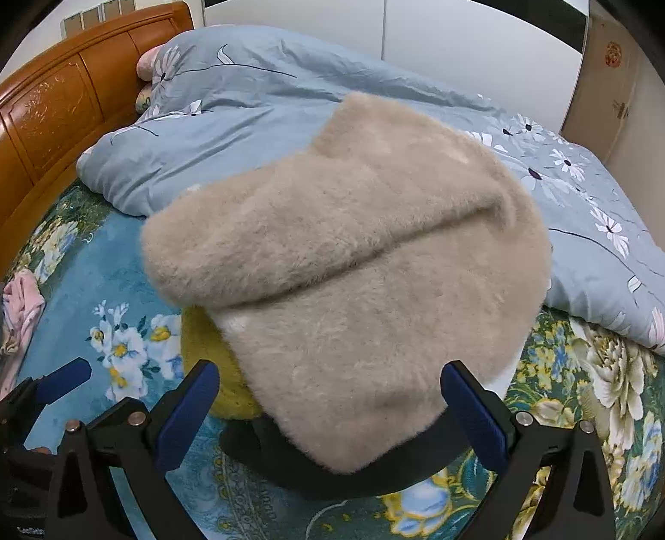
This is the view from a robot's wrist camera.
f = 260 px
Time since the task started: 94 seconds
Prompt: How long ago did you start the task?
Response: 94 seconds ago

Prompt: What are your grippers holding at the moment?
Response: Nothing

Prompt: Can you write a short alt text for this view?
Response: A fluffy beige item lies on top of other fabrics on a bed with floral bedding.

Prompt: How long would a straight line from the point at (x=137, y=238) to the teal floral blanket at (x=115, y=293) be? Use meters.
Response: Approx. 0.097 meters.

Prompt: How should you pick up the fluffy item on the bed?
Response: Pinch a fold gently and lift slowly

